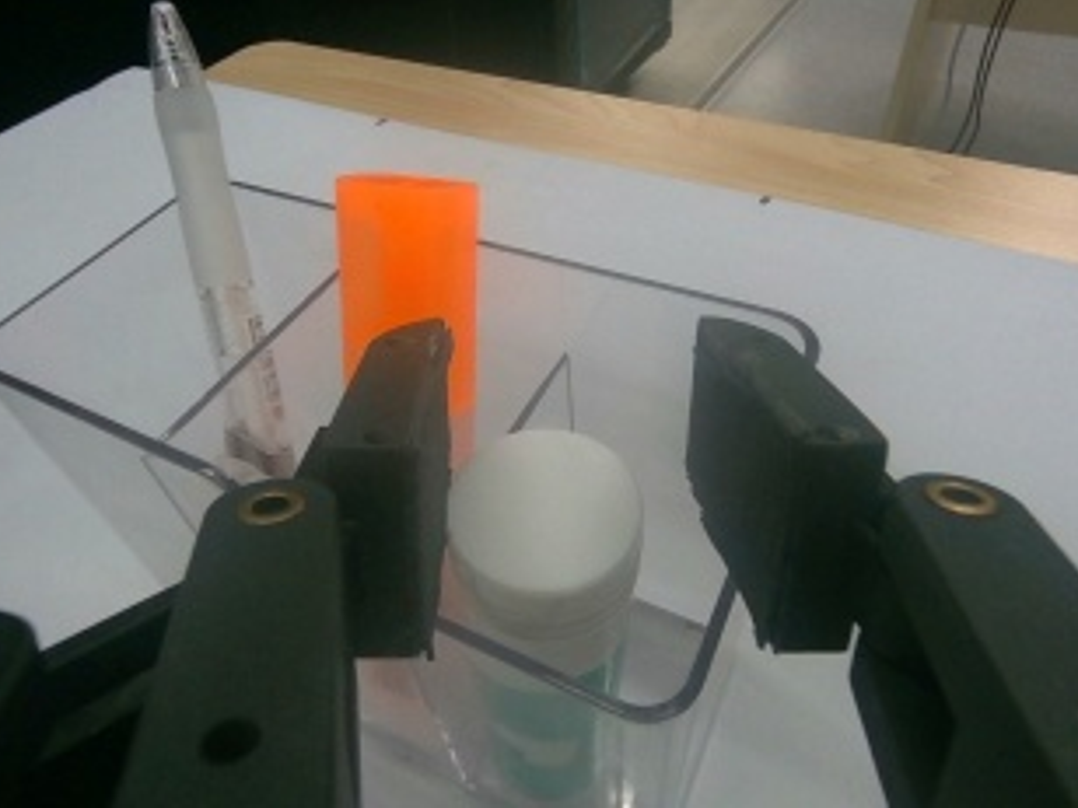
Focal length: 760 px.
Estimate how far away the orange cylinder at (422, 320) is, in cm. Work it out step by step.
Actual size: about 2.4 cm
Endpoints: (341, 320), (477, 320)
Size in pixels = 477 - 341 = 136 px
Depth = focal length * actual size / size in pixels = 760 * 2.4 / 136 = 13.4 cm
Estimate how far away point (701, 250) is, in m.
0.29
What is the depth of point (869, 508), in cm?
7.4
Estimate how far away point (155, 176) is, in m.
0.38
